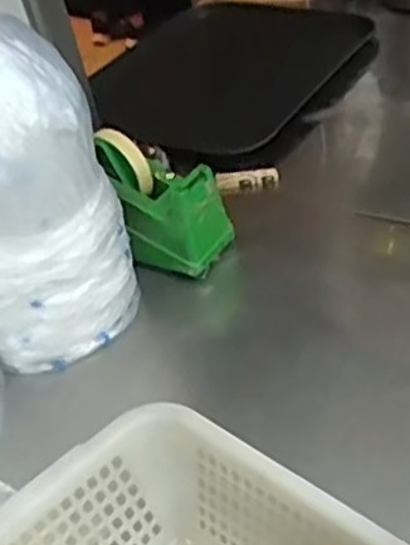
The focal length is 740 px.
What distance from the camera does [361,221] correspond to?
0.831 m

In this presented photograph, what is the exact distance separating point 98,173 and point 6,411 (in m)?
0.246

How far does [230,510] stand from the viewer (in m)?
0.480

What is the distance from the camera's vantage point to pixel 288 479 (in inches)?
16.81

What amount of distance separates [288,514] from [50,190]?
0.328 m

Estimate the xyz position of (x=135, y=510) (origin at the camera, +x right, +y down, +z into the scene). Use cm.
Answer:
(-4.9, 16.5, 50.1)

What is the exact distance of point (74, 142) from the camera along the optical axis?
24.71 inches

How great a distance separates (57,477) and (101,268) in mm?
255

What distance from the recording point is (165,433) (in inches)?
19.30

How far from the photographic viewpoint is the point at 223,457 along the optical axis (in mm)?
464

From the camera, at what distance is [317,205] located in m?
0.887

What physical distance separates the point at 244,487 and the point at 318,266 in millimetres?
385

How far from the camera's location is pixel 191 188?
2.478ft

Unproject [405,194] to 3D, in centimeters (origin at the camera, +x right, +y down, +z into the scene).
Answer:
(25.2, -9.8, 93.2)

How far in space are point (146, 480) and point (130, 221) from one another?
1.133ft

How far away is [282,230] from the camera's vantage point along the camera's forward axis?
855 mm

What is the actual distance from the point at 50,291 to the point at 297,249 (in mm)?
289

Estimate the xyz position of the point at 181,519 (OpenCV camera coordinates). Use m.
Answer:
(-0.018, 0.178, 0.518)
